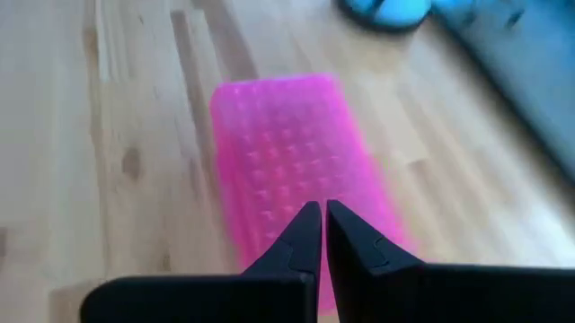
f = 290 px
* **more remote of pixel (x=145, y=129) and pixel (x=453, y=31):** pixel (x=453, y=31)
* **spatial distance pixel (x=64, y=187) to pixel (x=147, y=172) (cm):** 6.9
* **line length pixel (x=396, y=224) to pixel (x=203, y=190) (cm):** 19.3
